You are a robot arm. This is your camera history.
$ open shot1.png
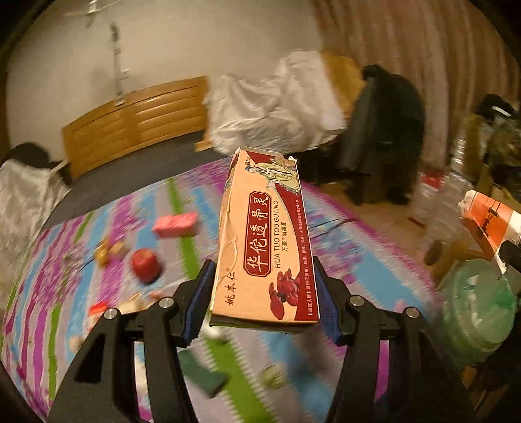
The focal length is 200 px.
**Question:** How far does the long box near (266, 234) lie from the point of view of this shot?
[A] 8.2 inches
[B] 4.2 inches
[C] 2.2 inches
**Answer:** [B]

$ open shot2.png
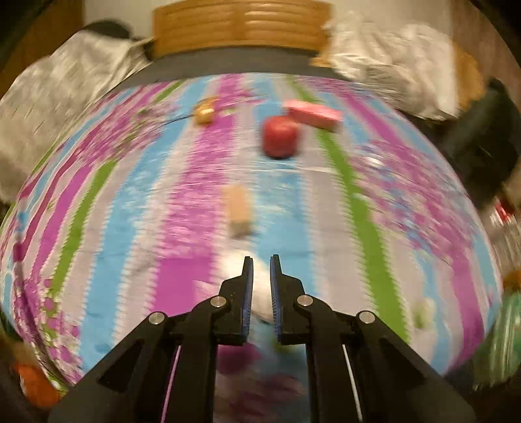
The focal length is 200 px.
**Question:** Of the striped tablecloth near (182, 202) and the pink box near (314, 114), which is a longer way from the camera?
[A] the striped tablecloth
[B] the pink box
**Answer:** [B]

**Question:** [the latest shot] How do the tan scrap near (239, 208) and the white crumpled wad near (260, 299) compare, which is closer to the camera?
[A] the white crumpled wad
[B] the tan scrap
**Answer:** [A]

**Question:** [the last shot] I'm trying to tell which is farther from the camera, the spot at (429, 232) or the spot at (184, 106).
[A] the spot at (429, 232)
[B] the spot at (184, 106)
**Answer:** [B]

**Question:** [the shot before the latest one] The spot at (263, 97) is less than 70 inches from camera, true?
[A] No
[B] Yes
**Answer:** [B]

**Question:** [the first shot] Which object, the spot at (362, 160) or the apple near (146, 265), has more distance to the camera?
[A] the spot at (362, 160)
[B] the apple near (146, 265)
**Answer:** [A]

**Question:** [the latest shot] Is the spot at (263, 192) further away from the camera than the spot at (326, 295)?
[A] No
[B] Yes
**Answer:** [B]

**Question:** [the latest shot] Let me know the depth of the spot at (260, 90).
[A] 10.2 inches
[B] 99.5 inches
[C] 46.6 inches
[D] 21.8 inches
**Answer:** [D]

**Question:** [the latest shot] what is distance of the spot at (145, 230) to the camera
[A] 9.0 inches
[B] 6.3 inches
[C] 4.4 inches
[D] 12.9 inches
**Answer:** [A]

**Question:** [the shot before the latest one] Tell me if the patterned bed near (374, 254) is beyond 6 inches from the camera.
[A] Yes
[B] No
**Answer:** [A]

